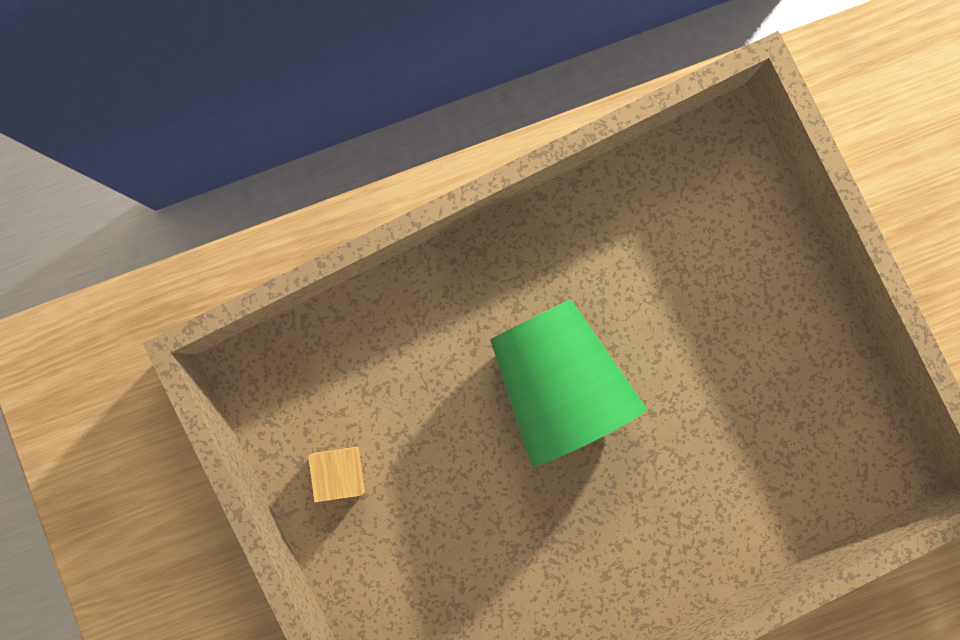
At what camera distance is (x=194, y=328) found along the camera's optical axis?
78.5 cm

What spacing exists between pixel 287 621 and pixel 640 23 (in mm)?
1028

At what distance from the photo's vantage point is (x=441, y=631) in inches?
33.50

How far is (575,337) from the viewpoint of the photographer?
79.6 cm

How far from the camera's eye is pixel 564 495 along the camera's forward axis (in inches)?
33.62

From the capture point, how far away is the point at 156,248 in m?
1.667

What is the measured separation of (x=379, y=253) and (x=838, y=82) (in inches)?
12.08

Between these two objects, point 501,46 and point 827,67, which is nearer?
point 827,67

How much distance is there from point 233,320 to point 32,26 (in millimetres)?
279

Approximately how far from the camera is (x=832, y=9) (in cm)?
168.0

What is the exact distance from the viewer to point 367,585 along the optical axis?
85.2 cm

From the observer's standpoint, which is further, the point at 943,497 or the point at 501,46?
the point at 501,46

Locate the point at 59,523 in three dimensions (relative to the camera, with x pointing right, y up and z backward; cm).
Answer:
(-25.7, -12.4, -85.6)

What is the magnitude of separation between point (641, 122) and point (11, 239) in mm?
1085

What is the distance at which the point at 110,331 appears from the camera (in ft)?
2.822

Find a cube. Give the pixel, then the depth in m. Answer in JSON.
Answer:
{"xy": [336, 474], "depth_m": 0.827}

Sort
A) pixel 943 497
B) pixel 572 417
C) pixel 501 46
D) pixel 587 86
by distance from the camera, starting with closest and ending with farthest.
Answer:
1. pixel 572 417
2. pixel 943 497
3. pixel 501 46
4. pixel 587 86

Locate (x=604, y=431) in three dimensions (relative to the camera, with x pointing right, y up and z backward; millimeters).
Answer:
(69, -62, -781)
